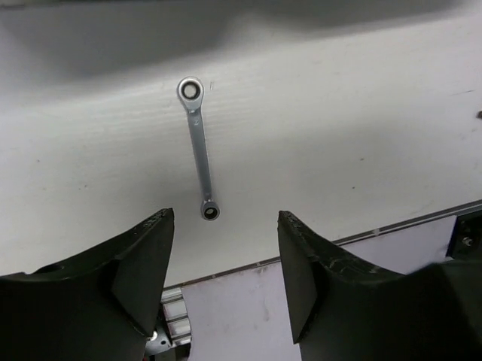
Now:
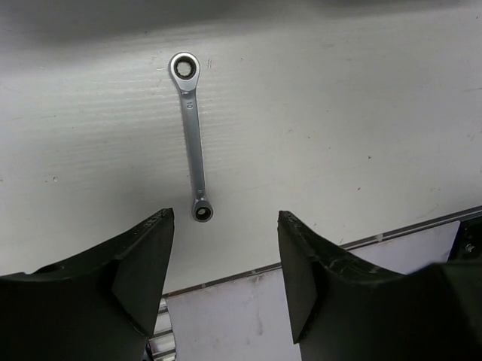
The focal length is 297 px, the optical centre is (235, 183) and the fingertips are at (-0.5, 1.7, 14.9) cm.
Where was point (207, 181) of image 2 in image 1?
[213, 185]
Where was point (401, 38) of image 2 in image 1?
[386, 51]
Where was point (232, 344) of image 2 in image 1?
[241, 329]
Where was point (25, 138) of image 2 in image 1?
[62, 153]
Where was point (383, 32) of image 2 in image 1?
[369, 47]
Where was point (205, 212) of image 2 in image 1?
[213, 211]
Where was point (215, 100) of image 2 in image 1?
[218, 115]
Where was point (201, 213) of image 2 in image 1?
[209, 213]
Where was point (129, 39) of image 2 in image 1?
[143, 69]
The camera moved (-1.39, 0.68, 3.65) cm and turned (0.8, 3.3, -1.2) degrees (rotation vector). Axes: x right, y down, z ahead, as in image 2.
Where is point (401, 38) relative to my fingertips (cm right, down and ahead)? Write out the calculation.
In image 1: (386, 51)
Lens distortion: small
Corrected for the turn = (386, 51) rotated by (-0.8, -3.3, 1.2) degrees = (367, 62)
Shift in x = 367 - 401 = -34 px
Pixels from centre = 367 - 235 = 132 px
Depth = (focal length * move right - pixels from centre * move ahead) / shift = (297 * (-1.39) - 132 * 3.65) / (-34) = (-412.83 - 481.8) / (-34) = -894.63 / (-34) = 26.3 cm
Right of the camera: about 14.9 cm
Down from the camera: about -13.0 cm
Offset = (right, down, depth) - fingertips = (14.9, -13.0, 26.3) - (-0.5, 1.7, 14.9) = (15.4, -14.7, 11.4) cm
Between the fingers? no
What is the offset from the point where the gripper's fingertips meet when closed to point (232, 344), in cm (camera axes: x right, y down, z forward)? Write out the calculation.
In image 1: (241, 329)
Lens distortion: small
Corrected for the turn = (241, 329) rotated by (-0.8, -3.3, 1.2) degrees = (221, 334)
Shift in x = 221 - 232 = -11 px
Pixels from centre = 221 - 235 = -14 px
Depth = (focal length * move right - pixels from centre * move ahead) / shift = (297 * (-1.39) - (-14) * 3.65) / (-11) = (-412.83 - (-51.1)) / (-11) = -361.73 / (-11) = 32.9 cm
Right of the camera: about -0.3 cm
Down from the camera: about 18.1 cm
Offset = (right, down, depth) - fingertips = (-0.3, 18.1, 32.9) - (-0.5, 1.7, 14.9) = (0.2, 16.4, 18.0) cm
Between the fingers? no
